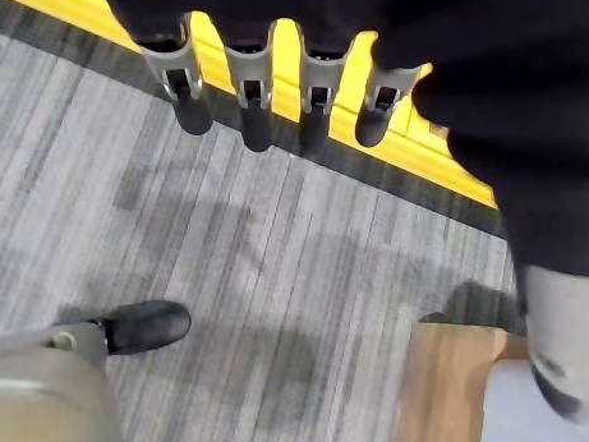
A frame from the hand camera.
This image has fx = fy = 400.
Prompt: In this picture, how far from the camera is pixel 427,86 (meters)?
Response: 0.071 meters.

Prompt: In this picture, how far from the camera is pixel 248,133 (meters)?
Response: 0.185 meters.

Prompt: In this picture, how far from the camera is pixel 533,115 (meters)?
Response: 0.055 meters.

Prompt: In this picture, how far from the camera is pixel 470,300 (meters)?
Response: 0.702 meters.

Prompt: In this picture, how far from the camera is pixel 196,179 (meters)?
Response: 0.584 meters.

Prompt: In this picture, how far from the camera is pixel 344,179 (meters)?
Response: 0.665 meters.

